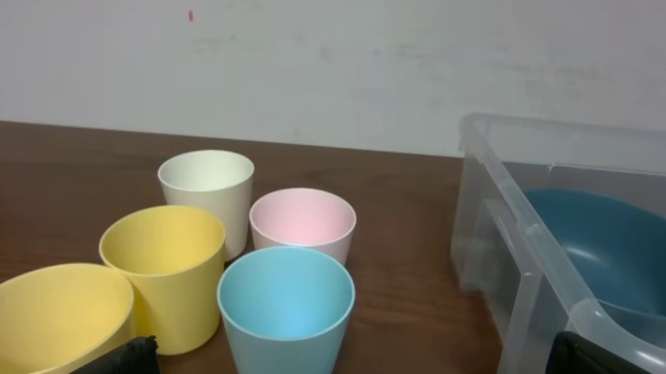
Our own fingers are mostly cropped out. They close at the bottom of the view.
How much further along its pointing direction must the tool tip go to reach the level of the yellow cup at <160, 244>? Answer: about 0.199 meters
How much do the fingers need to go left or right to get in line with the blue cup at <286, 287>? Answer: 0.041 meters left
Estimate the straight-line distance from the gripper tips to the pink cup at <299, 217>. Answer: about 0.278 meters
Camera view: the yellow cup at <160, 244> left or right of the gripper? Answer: left
tcp to the blue cup at <286, 287> along the approach axis, how far Answer: about 0.157 meters
